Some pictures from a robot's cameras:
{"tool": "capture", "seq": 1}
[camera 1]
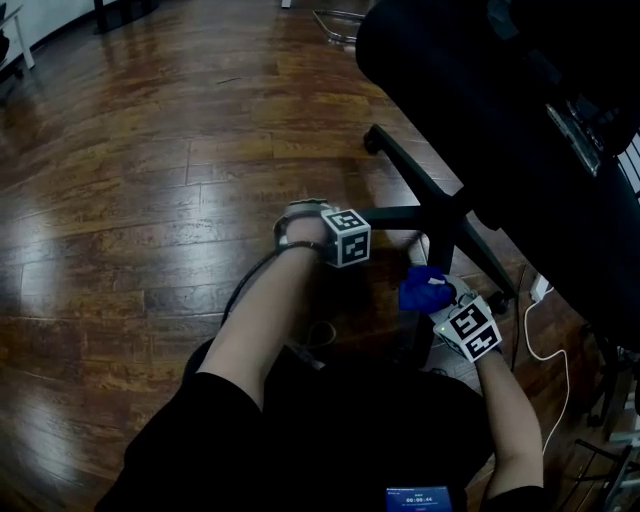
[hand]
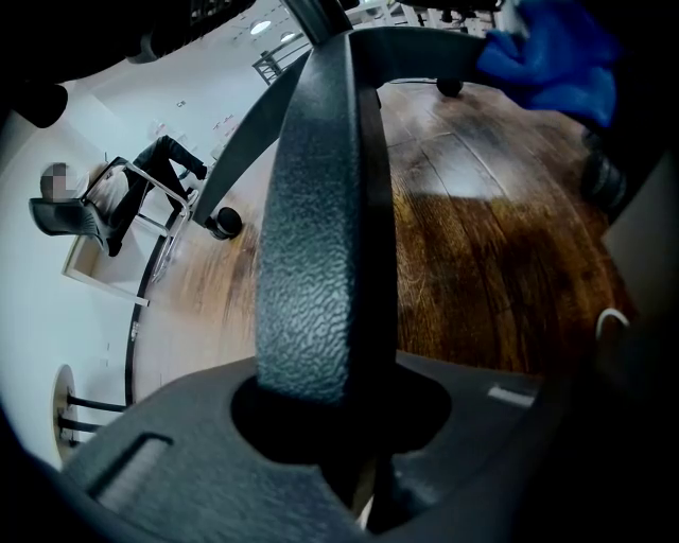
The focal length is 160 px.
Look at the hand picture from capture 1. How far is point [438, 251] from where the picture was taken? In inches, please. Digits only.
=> 5.1
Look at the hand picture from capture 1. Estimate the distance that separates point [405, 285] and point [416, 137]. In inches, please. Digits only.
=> 9.6
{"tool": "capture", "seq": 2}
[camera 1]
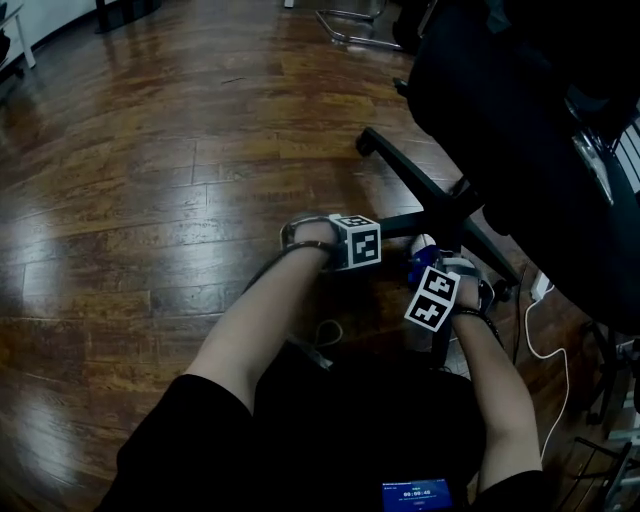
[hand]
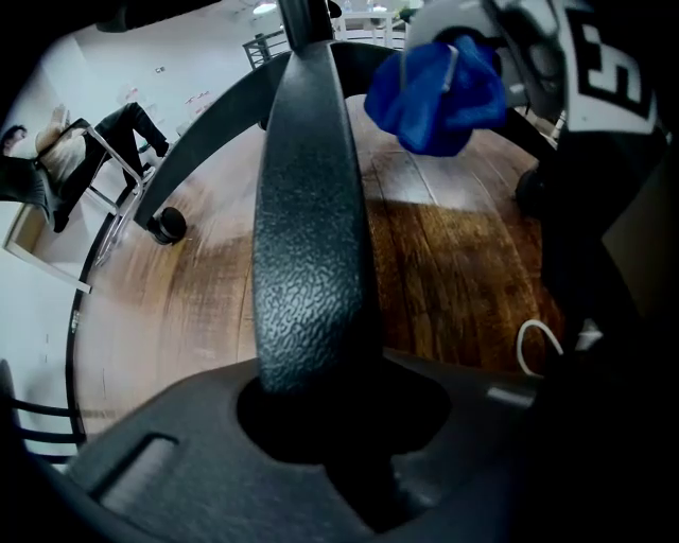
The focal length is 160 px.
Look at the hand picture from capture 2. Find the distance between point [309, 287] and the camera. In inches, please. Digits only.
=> 2.7
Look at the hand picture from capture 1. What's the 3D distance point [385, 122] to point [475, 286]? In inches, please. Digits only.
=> 13.5
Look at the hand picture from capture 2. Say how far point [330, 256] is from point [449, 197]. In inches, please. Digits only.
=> 8.0
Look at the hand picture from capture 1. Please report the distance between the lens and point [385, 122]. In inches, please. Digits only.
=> 9.9
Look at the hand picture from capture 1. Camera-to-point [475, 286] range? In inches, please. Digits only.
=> 4.1
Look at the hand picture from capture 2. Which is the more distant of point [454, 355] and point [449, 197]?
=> point [449, 197]
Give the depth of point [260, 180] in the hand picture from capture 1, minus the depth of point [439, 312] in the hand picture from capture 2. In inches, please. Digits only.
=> 9.6
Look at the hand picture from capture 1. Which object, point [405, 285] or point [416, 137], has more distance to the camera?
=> point [416, 137]
